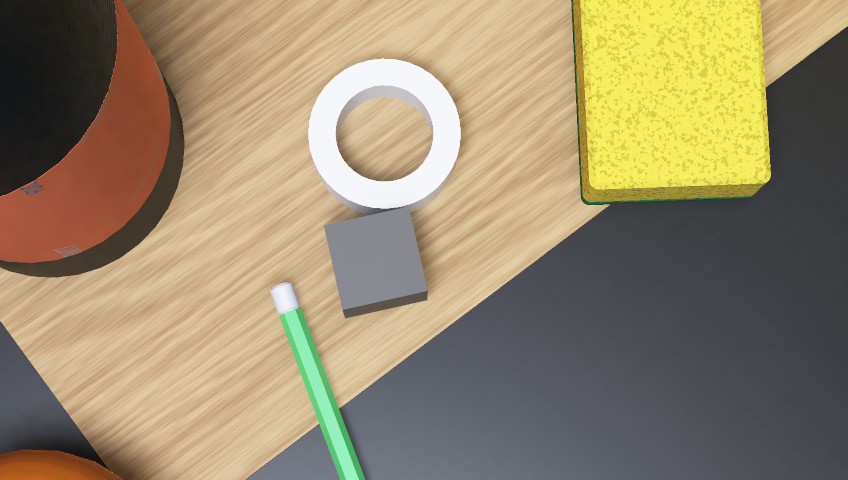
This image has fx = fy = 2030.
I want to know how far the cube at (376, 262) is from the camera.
64.6 centimeters.
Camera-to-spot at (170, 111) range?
64.3 centimeters.
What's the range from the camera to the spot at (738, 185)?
64.6 centimeters.
